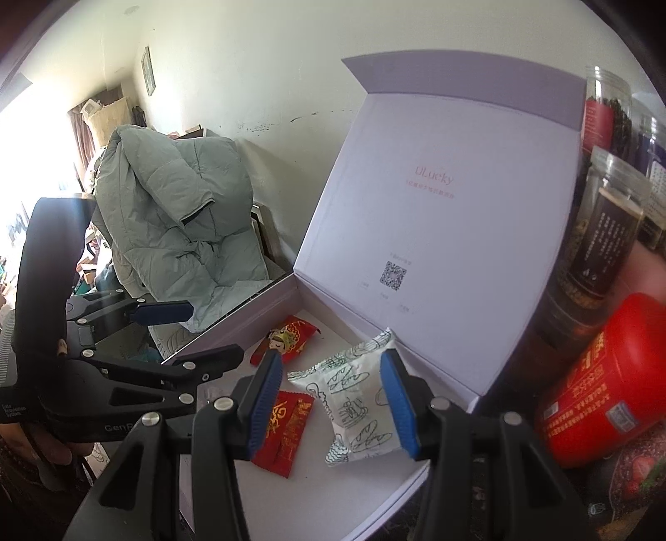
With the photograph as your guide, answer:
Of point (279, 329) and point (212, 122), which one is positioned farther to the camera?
point (212, 122)

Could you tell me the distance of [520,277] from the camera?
0.457 ft

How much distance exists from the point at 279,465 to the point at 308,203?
1.863 ft

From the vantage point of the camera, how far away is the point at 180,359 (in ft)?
0.401

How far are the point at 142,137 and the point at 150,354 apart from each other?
0.801m

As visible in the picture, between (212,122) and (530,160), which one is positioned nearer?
(530,160)

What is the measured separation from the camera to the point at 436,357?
0.179m

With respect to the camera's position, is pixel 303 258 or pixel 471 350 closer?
pixel 471 350

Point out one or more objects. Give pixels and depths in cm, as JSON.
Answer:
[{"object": "grey-green padded jacket", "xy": [179, 217], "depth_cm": 55.9}, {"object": "box", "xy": [421, 479], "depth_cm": 12.2}, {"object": "white pillow packet", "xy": [354, 400], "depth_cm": 16.6}]

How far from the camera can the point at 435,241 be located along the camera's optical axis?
0.593 feet

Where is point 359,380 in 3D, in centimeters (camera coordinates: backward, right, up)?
(-17.4, 2.1, -6.6)

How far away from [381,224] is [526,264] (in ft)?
0.404

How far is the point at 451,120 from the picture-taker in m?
0.168

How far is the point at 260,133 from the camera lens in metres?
0.580

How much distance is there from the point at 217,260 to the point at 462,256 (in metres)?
0.726

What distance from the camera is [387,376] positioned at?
107mm

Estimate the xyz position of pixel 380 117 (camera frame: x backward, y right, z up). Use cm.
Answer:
(-21.3, 5.0, 17.2)

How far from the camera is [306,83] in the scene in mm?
382
